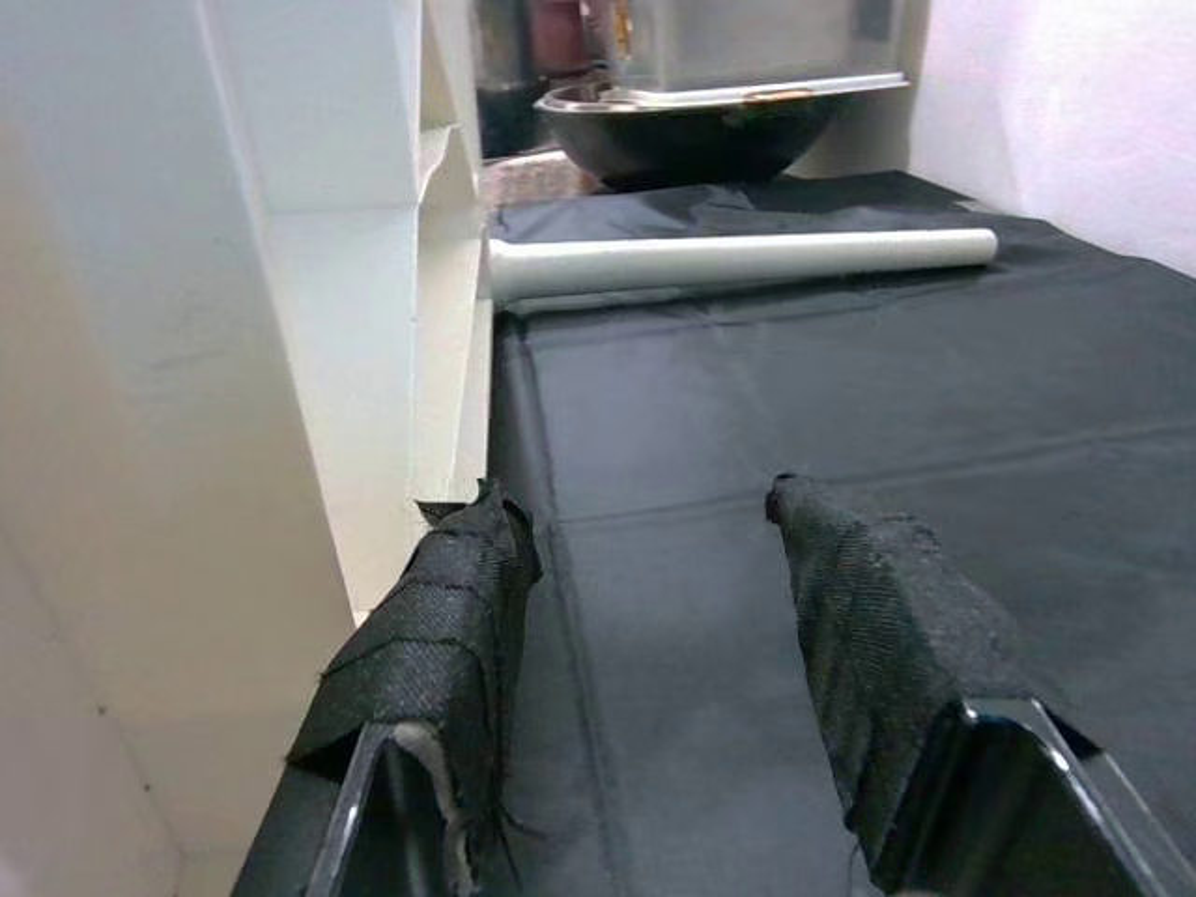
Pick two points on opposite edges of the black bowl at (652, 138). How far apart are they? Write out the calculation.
Physical size ~ 30.4 cm
Edges: (554, 134), (810, 145)
Size in pixels = sqrt((810 - 554)**2 + (145 - 134)**2) = 256 px
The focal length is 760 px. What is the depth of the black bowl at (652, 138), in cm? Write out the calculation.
Depth = focal length * physical size / size in pixels = 760 * 30.4 / 256 = 90.2 cm
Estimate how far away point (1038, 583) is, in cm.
28.4
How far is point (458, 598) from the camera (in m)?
0.074
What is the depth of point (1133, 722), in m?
0.228
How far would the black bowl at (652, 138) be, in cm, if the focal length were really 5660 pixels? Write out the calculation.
Depth = focal length * physical size / size in pixels = 5660 * 30.4 / 256 = 672.1 cm
